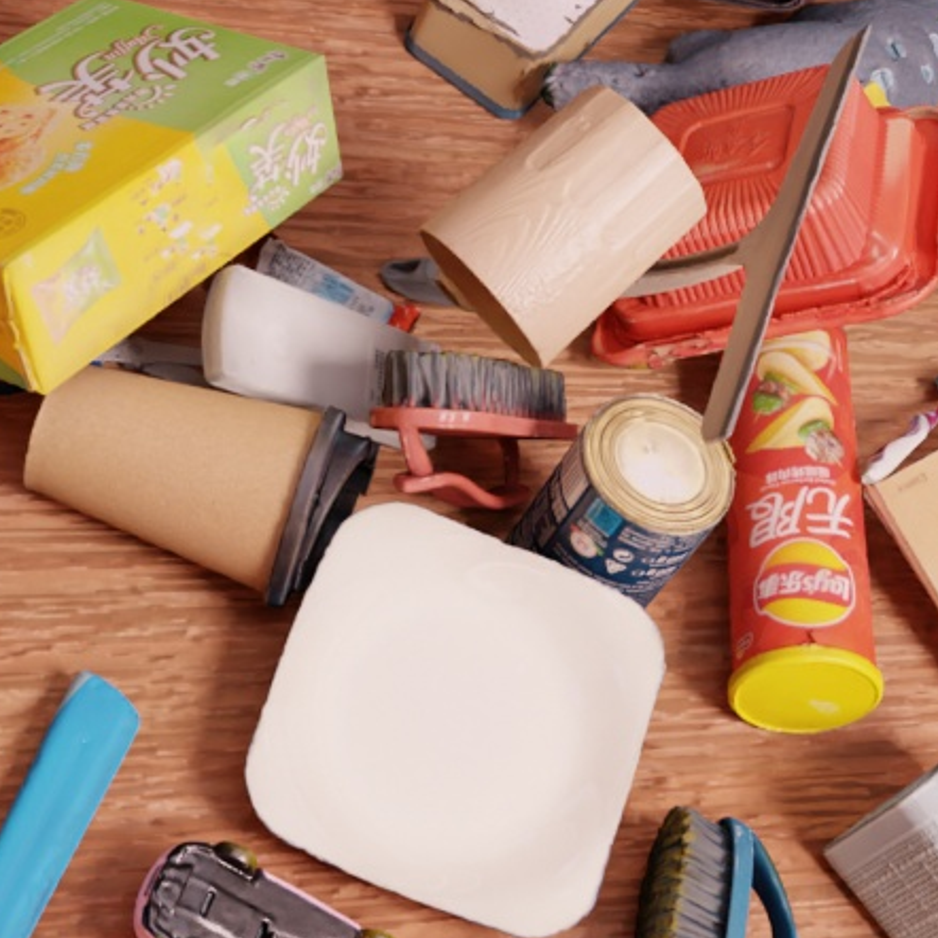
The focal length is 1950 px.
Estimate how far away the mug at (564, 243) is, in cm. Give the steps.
Opposite edges: (460, 307), (655, 124)
Real size across the line of sight ≈ 12.2 cm
Size in pixels = √((655 − 460)² + (307 − 124)²) = 267 px
Depth = focal length × real size ÷ size in pixels = 1950 × 12.2 ÷ 267 = 89.1 cm
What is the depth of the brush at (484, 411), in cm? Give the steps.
Opposite edges: (370, 427), (575, 427)
Real size across the line of sight ≈ 9.4 cm
Size in pixels = 575 − 370 = 205 px
Depth = focal length × real size ÷ size in pixels = 1950 × 9.4 ÷ 205 = 89.4 cm
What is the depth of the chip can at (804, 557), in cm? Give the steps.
Opposite edges: (771, 339), (809, 731)
Real size across the line of sight ≈ 19.6 cm
Size in pixels = √((809 − 771)² + (731 − 339)²) = 394 px
Depth = focal length × real size ÷ size in pixels = 1950 × 19.6 ÷ 394 = 97.0 cm
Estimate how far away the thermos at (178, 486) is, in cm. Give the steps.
Opposite edges: (43, 398), (332, 536)
Real size across the line of sight ≈ 14.2 cm
Size in pixels = √((332 − 43)² + (536 − 398)²) = 320 px
Depth = focal length × real size ÷ size in pixels = 1950 × 14.2 ÷ 320 = 86.5 cm
